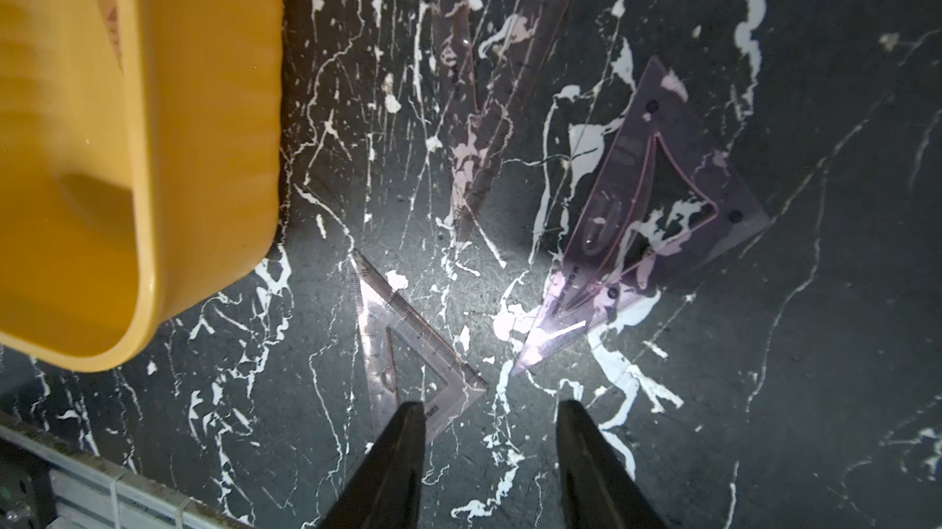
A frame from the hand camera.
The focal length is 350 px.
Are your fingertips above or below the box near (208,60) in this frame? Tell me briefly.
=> In the frame, the fingertips are below the box near (208,60).
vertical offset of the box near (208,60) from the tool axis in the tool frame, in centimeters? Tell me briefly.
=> Move 7.9 centimeters up.
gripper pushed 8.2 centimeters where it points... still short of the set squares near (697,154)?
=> No.
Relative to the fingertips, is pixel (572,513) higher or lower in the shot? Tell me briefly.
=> Pixel (572,513) is lower in the shot.
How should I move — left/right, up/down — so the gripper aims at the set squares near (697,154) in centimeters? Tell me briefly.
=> Jog 7.2 centimeters to the right and 5.0 centimeters up.
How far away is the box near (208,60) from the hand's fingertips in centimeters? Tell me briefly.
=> About 13.6 centimeters from the box near (208,60).
